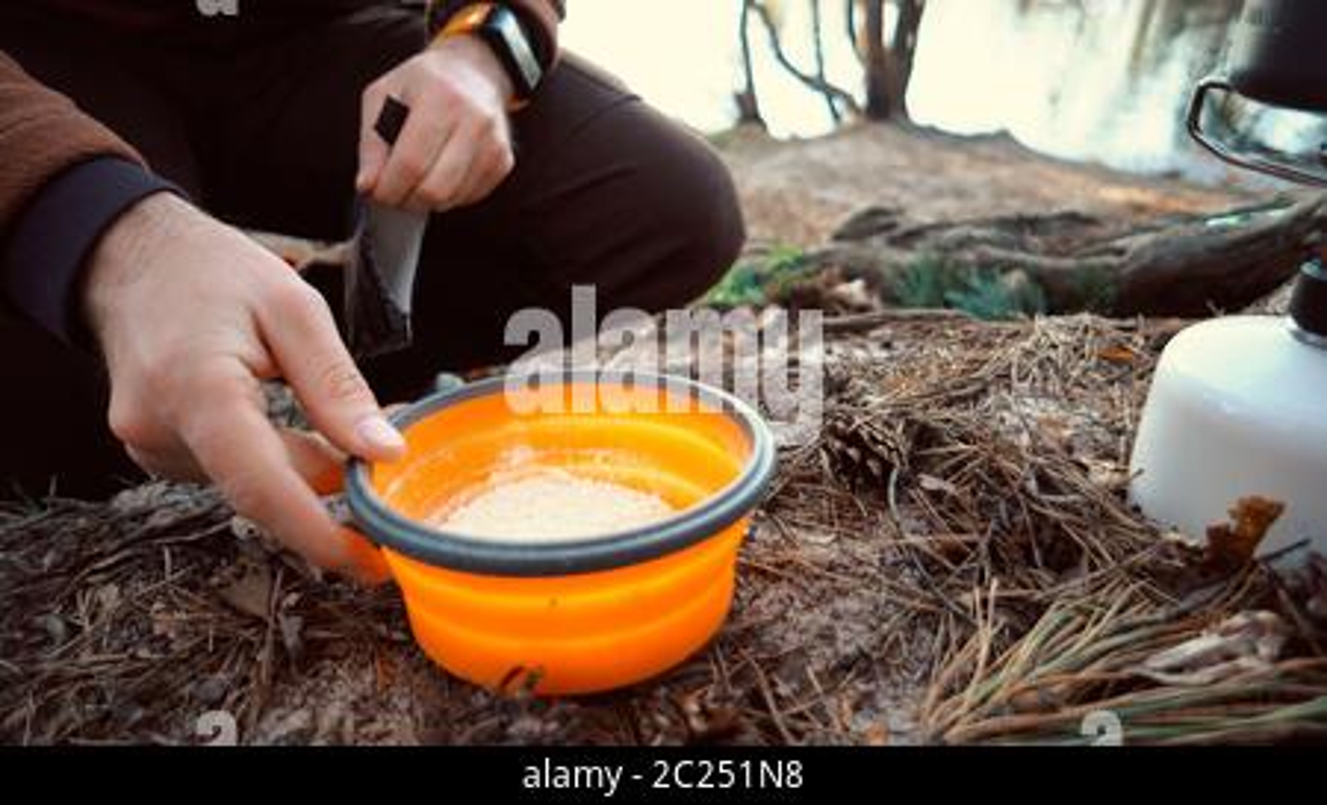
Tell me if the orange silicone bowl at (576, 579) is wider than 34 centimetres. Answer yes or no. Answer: no
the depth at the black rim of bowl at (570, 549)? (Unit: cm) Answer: 44.9 centimetres
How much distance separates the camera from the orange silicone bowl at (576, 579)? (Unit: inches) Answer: 18.1 inches
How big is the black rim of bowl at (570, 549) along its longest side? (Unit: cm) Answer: 14.1 centimetres
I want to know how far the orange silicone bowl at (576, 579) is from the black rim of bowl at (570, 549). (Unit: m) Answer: 0.016 metres
